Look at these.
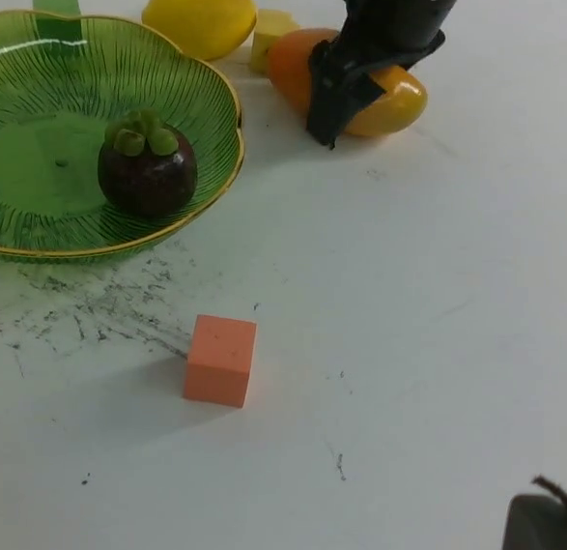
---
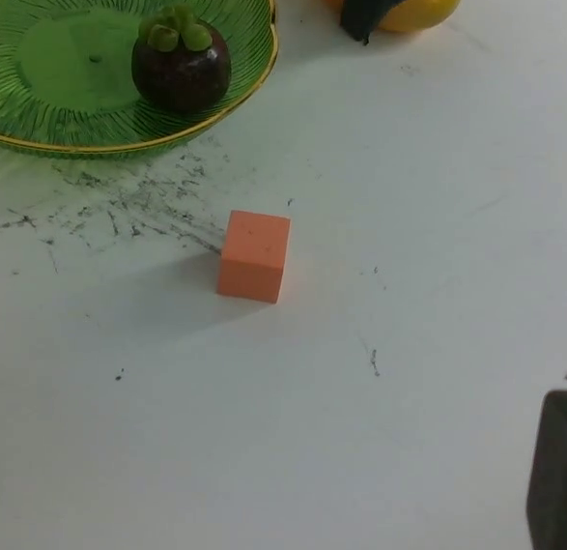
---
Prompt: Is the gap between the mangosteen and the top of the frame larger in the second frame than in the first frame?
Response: No.

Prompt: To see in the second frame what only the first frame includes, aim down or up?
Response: Up.

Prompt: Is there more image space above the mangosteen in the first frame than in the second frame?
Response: Yes.

